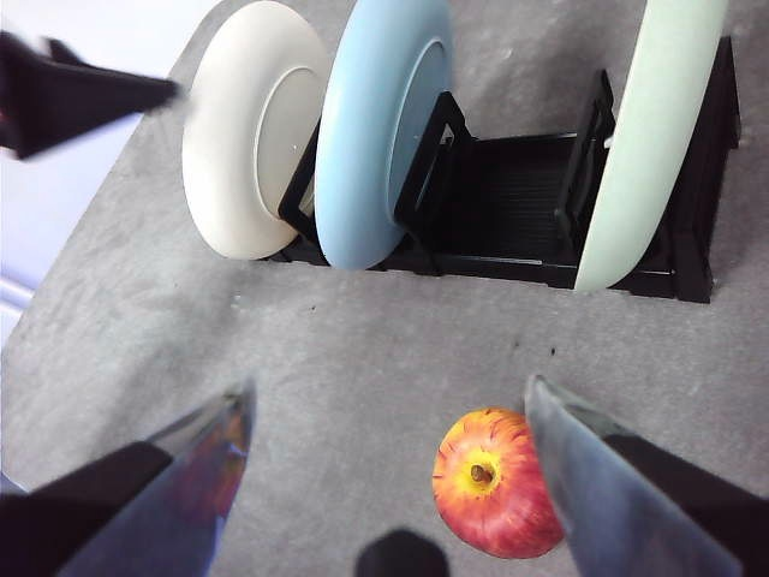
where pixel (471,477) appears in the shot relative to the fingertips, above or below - below
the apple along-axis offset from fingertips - 8.6 cm
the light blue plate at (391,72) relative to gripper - left by 0.1 cm, up by 7.4 cm, forward by 18.8 cm
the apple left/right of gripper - right
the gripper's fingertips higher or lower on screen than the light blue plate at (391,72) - lower
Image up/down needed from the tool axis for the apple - down
